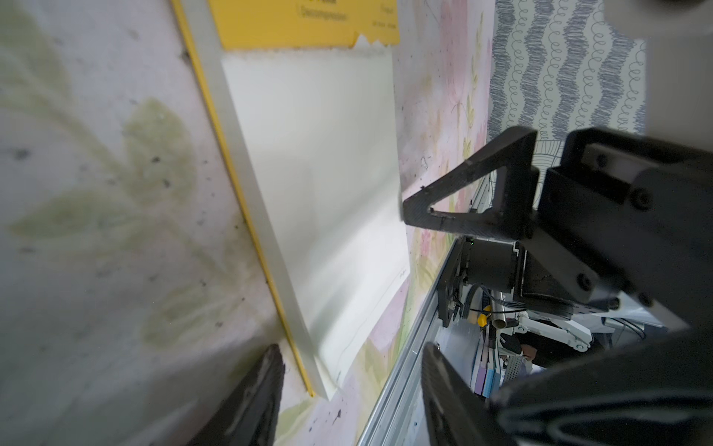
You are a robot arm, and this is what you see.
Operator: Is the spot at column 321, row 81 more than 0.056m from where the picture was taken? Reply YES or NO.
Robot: YES.
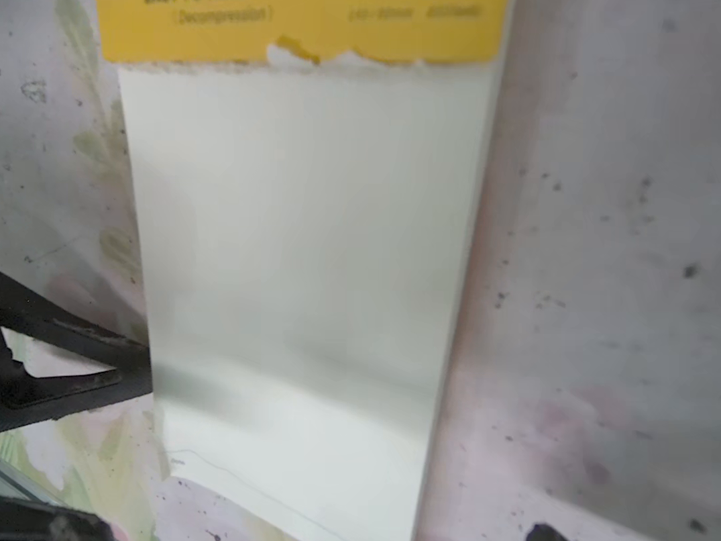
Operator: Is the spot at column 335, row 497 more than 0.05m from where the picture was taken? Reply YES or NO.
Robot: YES.
